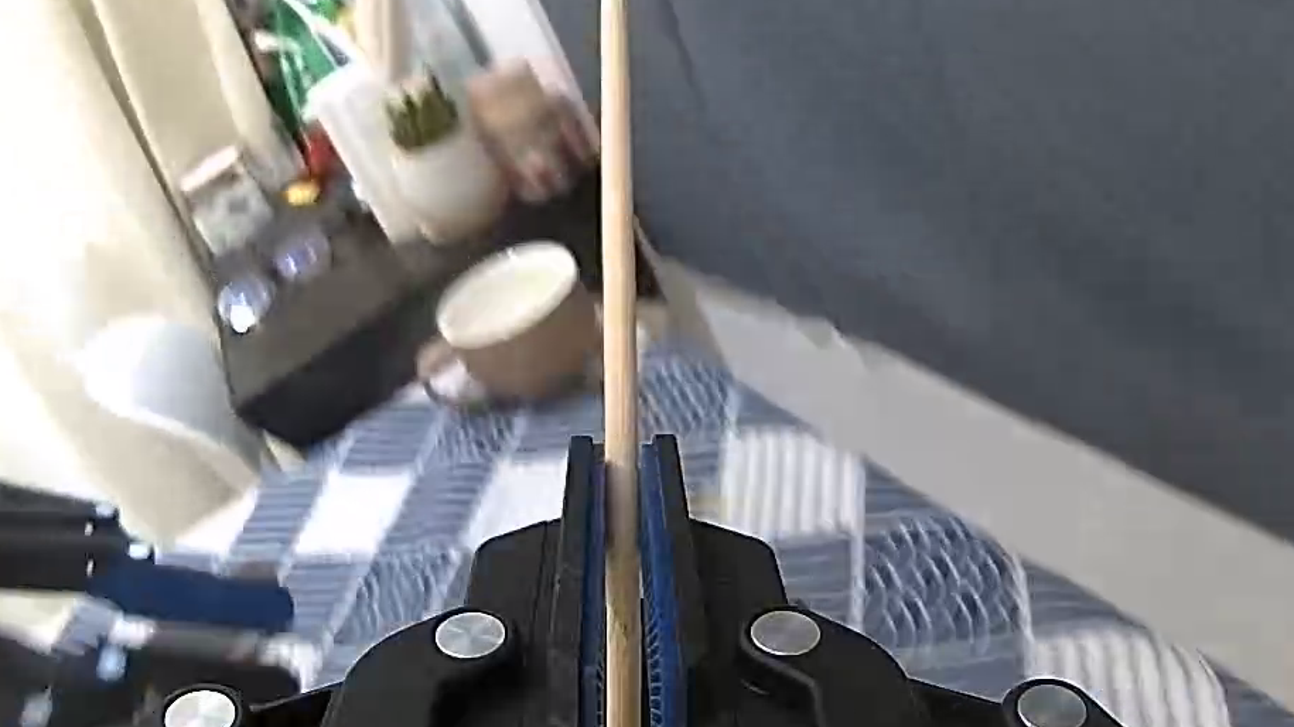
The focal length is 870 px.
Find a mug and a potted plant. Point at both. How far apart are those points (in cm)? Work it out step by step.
Mug: at (515, 320), depth ≈ 55.0 cm
Potted plant: at (451, 185), depth ≈ 68.9 cm
Difference across the image ≈ 11.6 cm
Depth difference = 68.9 - 55.0 = 13.9 cm
Distance = √(difference across the image² + depth difference²) = √(11.6² + 13.9²) = 18.1 cm
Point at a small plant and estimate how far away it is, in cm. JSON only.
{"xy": [420, 116], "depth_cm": 68.6}
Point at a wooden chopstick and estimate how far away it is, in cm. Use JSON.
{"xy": [624, 434], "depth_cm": 12.5}
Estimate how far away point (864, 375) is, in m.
0.486
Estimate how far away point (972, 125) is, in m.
0.319
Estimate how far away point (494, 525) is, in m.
0.486
